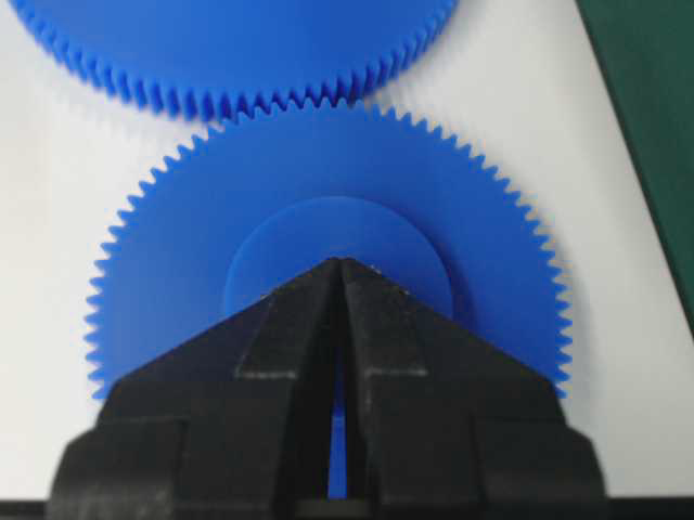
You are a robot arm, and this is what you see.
- est. distance the surface at (620, 390) to the small gear near (326, 232): 8.9 cm
- the tape near (353, 248) depth estimate: can't see any tape
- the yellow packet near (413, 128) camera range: not in view
- the surface at (564, 28) depth from viewpoint: 20.6 cm
